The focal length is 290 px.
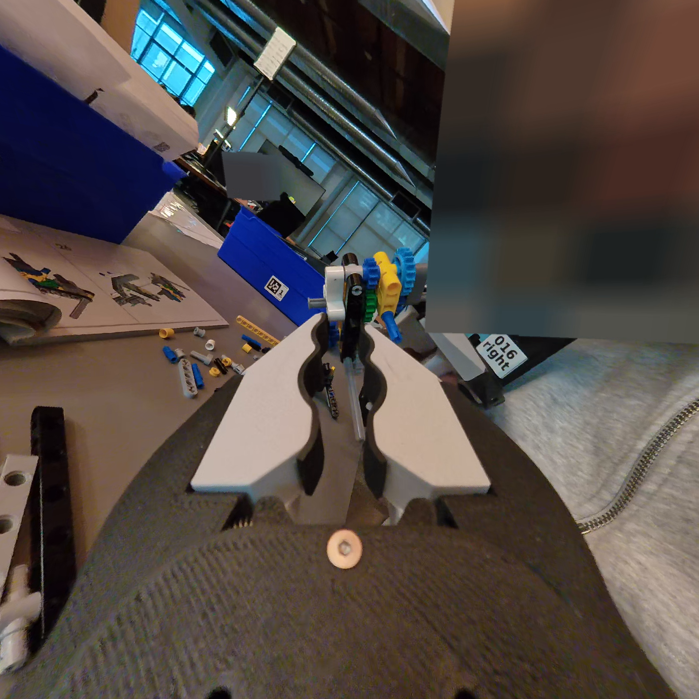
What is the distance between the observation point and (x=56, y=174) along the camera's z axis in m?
0.21

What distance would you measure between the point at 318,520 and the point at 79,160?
30.8 centimetres

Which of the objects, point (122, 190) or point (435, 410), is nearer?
point (435, 410)

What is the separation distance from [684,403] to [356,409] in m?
0.20

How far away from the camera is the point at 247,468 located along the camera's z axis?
68 mm

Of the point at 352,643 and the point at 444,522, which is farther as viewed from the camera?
the point at 444,522

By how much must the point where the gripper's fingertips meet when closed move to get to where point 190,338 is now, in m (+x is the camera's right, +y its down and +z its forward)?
(-0.140, 0.004, 0.107)

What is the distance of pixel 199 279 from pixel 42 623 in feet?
1.22

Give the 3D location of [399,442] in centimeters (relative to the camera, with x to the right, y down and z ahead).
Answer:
(1.2, 2.3, 7.4)

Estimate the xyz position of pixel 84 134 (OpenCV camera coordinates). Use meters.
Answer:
(-0.185, -0.150, 0.205)

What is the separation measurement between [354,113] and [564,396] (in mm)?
5604

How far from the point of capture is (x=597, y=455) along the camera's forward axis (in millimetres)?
191

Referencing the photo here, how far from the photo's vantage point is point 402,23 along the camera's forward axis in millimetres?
2263

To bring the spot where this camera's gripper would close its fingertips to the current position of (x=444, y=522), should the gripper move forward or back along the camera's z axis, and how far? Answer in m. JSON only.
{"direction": "back", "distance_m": 0.091}

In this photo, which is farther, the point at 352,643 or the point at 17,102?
the point at 17,102

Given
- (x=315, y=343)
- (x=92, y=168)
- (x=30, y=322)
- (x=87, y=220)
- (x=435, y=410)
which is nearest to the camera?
(x=435, y=410)

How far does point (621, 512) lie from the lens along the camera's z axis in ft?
0.52

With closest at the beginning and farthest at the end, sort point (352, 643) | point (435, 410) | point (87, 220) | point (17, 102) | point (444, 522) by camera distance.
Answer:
1. point (352, 643)
2. point (444, 522)
3. point (435, 410)
4. point (17, 102)
5. point (87, 220)

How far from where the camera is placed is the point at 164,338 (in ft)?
0.76

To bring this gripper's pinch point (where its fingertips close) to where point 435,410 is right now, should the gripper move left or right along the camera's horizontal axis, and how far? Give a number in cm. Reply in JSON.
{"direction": "right", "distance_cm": 2.4}

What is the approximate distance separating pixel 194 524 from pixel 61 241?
0.29 metres

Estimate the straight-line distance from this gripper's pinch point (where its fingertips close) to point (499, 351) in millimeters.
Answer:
182

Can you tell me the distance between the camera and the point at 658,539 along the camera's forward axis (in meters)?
0.14

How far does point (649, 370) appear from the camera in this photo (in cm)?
21.1

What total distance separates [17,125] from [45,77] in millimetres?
35

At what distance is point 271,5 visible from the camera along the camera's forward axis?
4.25 m

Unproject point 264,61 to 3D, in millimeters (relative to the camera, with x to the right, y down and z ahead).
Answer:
(-653, -2215, 2254)
